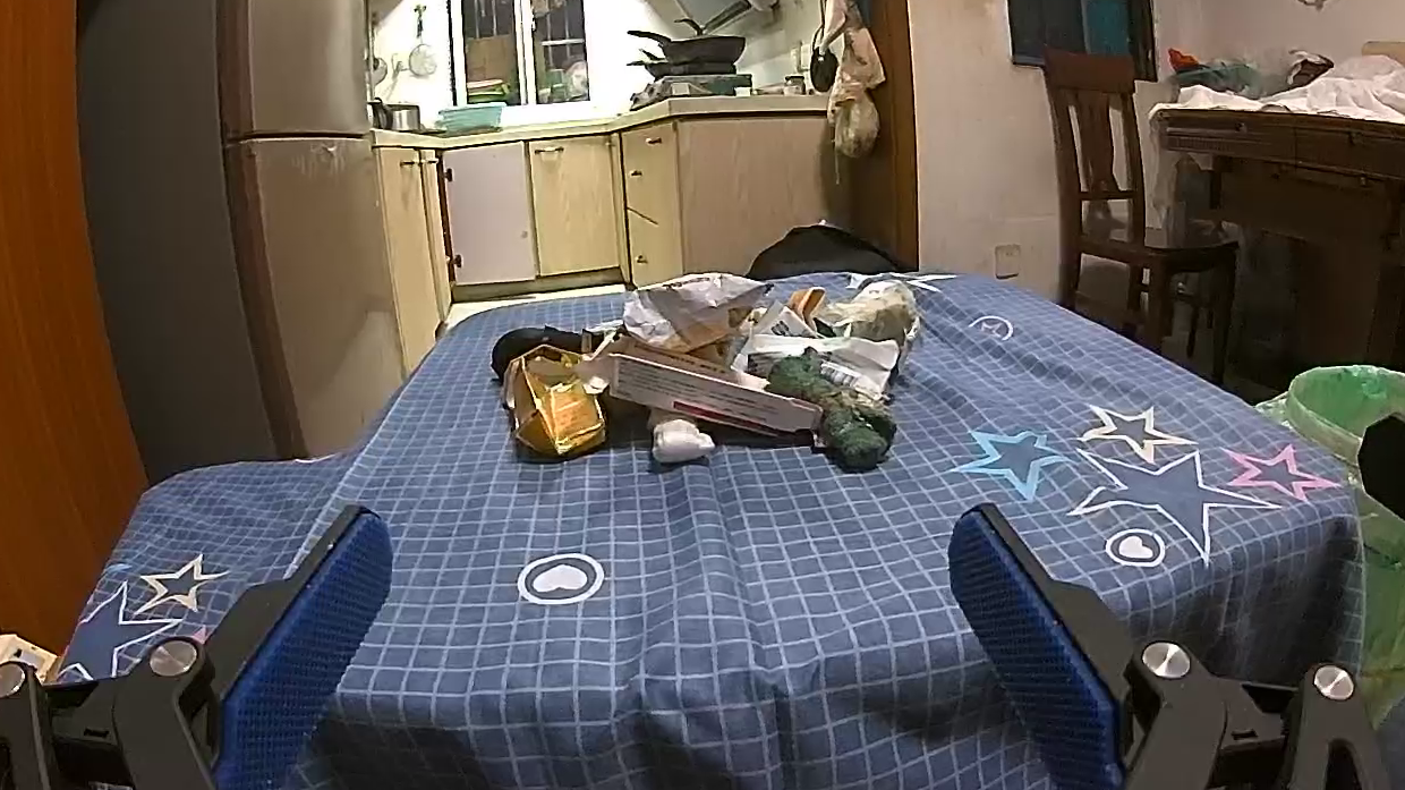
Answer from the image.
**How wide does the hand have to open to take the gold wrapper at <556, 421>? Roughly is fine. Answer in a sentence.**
In reality, the gold wrapper at <556, 421> is 2 inches wide.

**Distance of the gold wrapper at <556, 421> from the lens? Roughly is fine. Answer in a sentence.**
The gold wrapper at <556, 421> has a depth from the camera of 16 inches.

